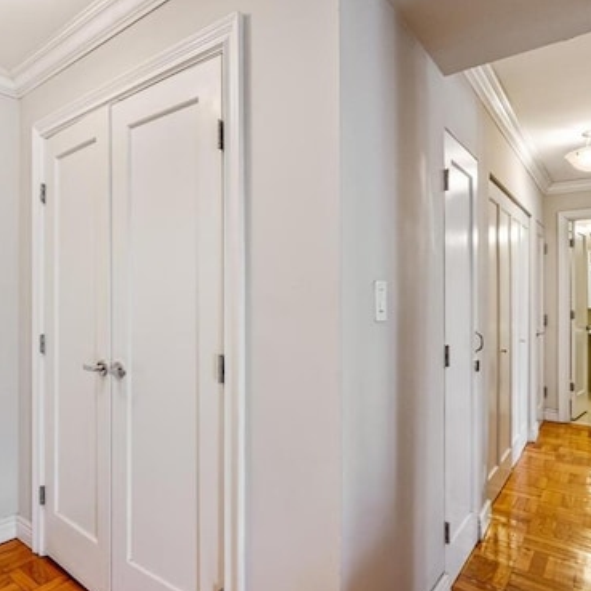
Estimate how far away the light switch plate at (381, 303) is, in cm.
133.0
